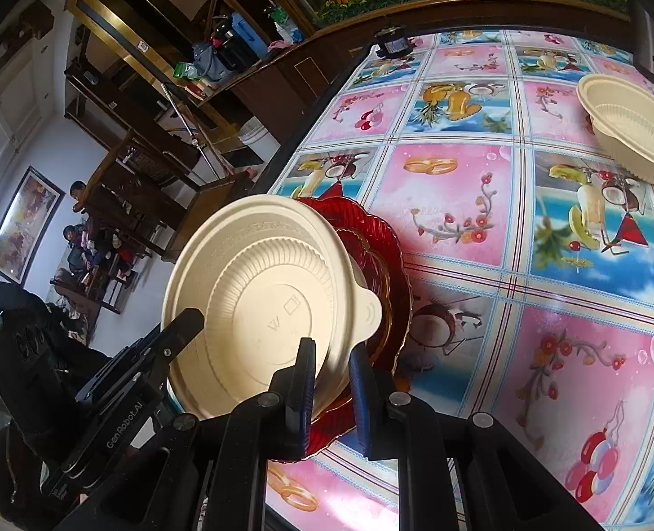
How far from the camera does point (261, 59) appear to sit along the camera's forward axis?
119.1 centimetres

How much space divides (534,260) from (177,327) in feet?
0.809

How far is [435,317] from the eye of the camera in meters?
0.174

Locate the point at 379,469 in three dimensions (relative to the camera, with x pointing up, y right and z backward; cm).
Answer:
(-12.9, 3.4, -13.7)

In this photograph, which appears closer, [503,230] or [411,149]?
[503,230]

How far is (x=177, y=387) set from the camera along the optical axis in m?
0.148

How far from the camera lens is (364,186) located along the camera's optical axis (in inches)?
10.54

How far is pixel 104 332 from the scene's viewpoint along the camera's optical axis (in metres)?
2.596

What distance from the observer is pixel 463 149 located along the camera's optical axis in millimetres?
226

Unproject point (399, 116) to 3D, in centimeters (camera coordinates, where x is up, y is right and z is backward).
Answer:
(18.7, 9.0, -30.0)

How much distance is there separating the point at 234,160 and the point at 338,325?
8.220ft

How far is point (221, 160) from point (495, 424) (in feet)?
8.305

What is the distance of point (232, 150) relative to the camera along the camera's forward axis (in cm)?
212.6

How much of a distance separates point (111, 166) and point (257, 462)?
1333 mm

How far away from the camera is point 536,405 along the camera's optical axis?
11.2 cm

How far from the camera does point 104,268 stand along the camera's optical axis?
236.2 centimetres

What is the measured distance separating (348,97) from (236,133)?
1.853m

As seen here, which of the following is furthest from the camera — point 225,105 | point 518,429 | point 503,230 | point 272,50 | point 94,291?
point 94,291

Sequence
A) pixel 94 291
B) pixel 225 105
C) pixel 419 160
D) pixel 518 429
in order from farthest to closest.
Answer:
1. pixel 94 291
2. pixel 225 105
3. pixel 419 160
4. pixel 518 429

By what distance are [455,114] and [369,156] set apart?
0.114 m

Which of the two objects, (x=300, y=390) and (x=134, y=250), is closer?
(x=300, y=390)

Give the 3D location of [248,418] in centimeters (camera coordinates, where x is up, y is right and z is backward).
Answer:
(-4.4, -2.3, -6.9)

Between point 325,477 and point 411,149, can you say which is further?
point 411,149
